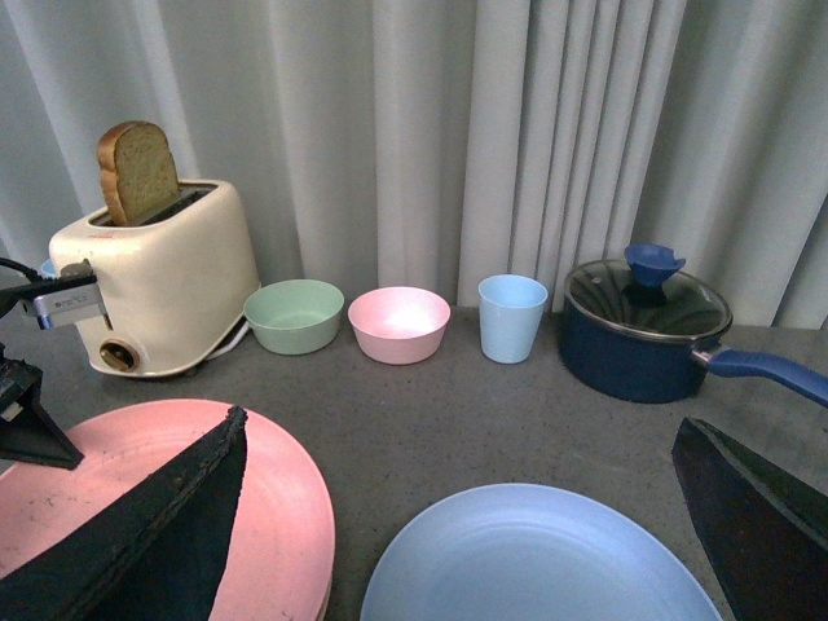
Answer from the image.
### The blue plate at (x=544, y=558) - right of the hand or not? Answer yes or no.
Yes.

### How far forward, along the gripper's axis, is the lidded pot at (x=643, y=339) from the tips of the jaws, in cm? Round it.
I'd say 33 cm.

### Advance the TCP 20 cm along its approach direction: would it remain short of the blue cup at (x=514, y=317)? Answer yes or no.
Yes.

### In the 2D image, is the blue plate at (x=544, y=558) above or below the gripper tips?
The blue plate at (x=544, y=558) appears below the gripper tips in the 2D image.

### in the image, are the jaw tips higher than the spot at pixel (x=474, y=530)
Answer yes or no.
Yes.

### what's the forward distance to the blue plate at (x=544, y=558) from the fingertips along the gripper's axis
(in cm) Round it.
Approximately 16 cm.

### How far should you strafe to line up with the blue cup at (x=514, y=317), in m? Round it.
My estimate is 0.09 m right.

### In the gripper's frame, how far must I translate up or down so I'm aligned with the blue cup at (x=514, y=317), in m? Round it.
You'd move 0.20 m down.

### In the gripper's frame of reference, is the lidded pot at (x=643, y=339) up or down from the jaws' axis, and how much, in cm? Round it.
It's 19 cm down in the gripper's frame.

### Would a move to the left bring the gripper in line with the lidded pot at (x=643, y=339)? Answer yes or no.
No.

